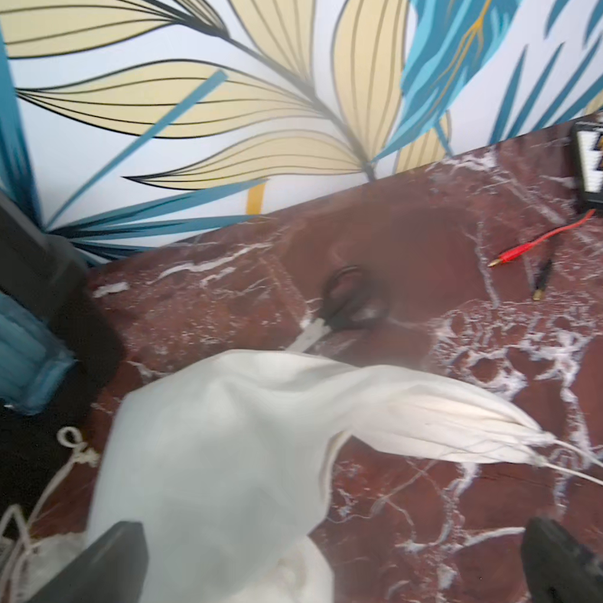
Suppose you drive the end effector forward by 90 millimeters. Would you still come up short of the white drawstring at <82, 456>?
yes

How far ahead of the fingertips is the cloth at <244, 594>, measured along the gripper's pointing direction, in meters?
0.063 meters from the fingertips.

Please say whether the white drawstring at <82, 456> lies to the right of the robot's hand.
no

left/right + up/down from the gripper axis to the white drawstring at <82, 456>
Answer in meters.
The gripper should go 0.194 meters to the left and 0.145 meters down.

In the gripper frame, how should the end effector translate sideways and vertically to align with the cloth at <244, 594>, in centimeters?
To center the cloth at <244, 594> on the tool axis, the gripper moves 4.7 centimeters to the left and 13.4 centimeters down.

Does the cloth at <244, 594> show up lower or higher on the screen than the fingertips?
The cloth at <244, 594> is lower in the shot.

